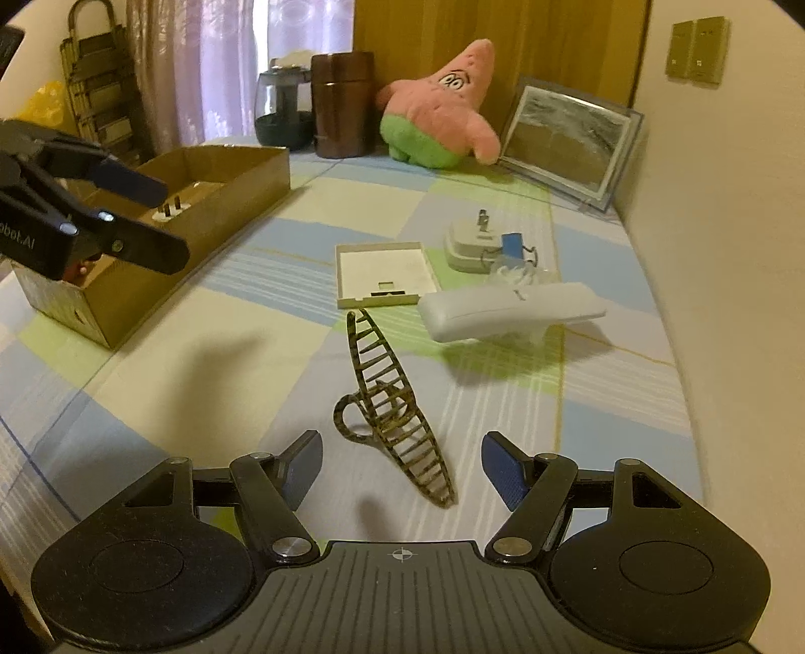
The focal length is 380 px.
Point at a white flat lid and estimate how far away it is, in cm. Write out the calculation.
Pixel: (385, 274)
Edges: (335, 277), (434, 273)
Apparent size = sqrt((434 - 335)^2 + (277 - 273)^2) = 99 px
True size: about 8.7 cm
Distance = focal length * true size / apparent size = 380 * 8.7 / 99 = 33.4 cm
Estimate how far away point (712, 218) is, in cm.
23.5
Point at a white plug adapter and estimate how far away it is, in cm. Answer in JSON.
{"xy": [473, 242], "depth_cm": 32.5}
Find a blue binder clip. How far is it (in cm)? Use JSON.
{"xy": [513, 247], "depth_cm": 31.0}
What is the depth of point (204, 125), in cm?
149.5
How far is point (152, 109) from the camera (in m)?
1.479
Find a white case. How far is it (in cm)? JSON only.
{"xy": [508, 310], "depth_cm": 22.9}
